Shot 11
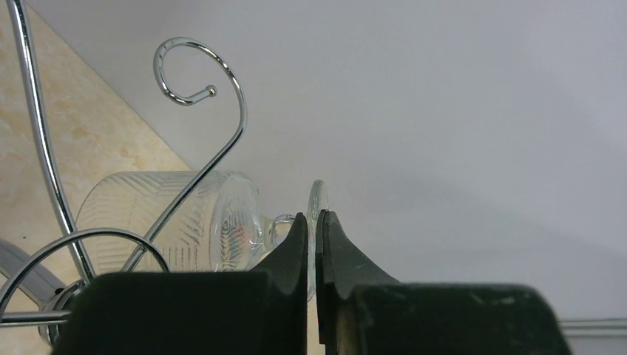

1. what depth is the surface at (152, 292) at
The surface at (152, 292) sits about 1.3 in away.
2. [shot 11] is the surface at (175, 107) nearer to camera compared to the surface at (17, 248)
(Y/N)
N
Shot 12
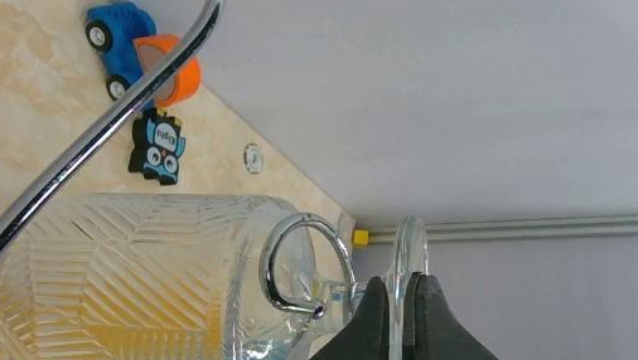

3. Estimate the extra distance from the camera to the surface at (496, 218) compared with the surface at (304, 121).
Approximately 8.5 in.
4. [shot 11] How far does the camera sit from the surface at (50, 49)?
16.1 in from the camera.
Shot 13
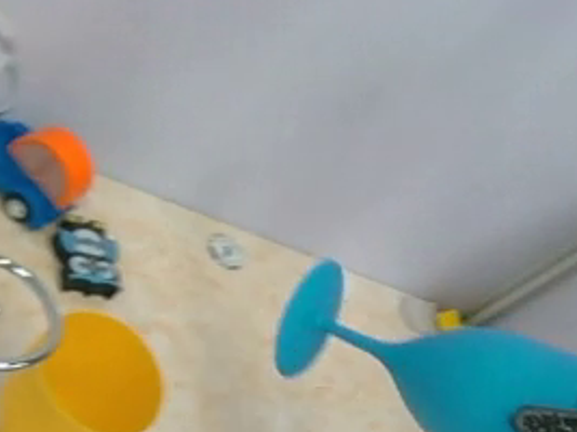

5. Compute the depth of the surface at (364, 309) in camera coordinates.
It's roughly 41.8 in from the lens.
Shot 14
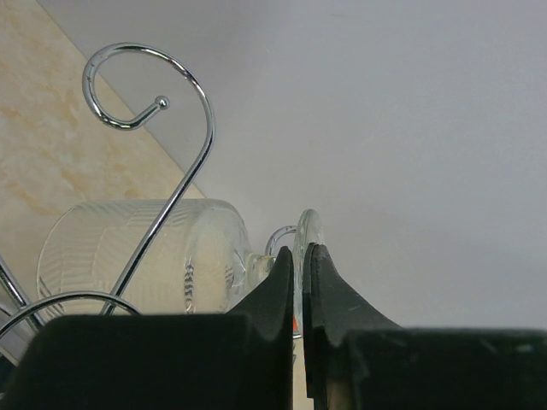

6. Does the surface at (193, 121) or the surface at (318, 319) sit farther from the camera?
the surface at (193, 121)
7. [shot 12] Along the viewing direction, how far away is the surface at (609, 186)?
About 30.4 in.
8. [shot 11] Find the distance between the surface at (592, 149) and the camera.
That's 16.9 in.
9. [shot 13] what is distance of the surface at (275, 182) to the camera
That's 37.3 in.
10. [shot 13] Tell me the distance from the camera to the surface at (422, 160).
That's 37.6 in.
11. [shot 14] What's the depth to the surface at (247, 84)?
Somewhere near 17.3 in.
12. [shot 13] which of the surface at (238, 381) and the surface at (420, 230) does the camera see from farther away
That would be the surface at (420, 230).
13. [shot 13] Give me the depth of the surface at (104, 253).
Around 32.2 in.
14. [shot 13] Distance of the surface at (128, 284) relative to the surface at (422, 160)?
About 12.6 in.
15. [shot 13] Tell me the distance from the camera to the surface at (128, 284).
The camera is 33.2 in from the surface at (128, 284).
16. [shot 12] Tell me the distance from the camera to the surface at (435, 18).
Its depth is about 20.3 in.
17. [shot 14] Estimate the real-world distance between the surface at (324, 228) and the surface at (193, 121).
Around 9.2 in.
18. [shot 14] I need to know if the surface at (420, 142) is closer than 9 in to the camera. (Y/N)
N
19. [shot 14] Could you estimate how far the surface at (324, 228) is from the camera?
Approximately 21.1 in.
